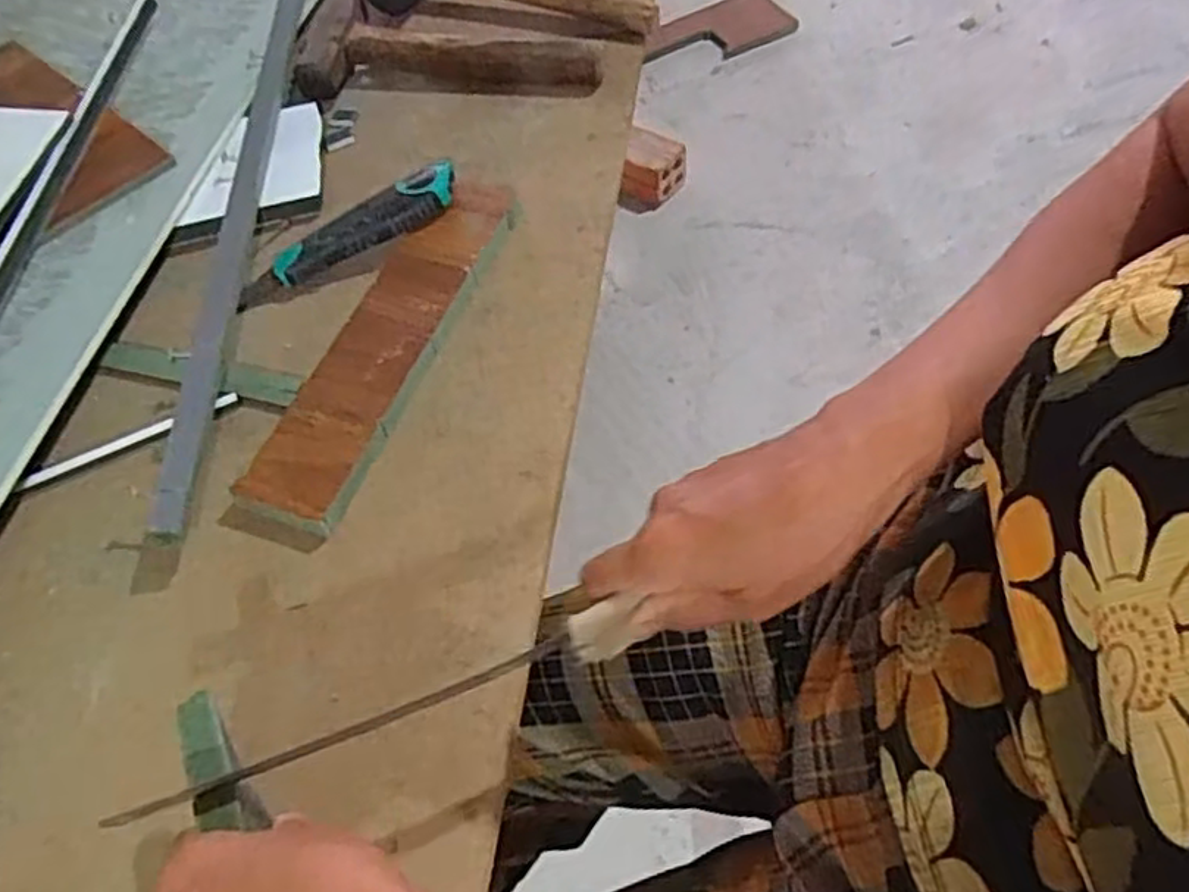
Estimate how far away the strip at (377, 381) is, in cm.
56.6
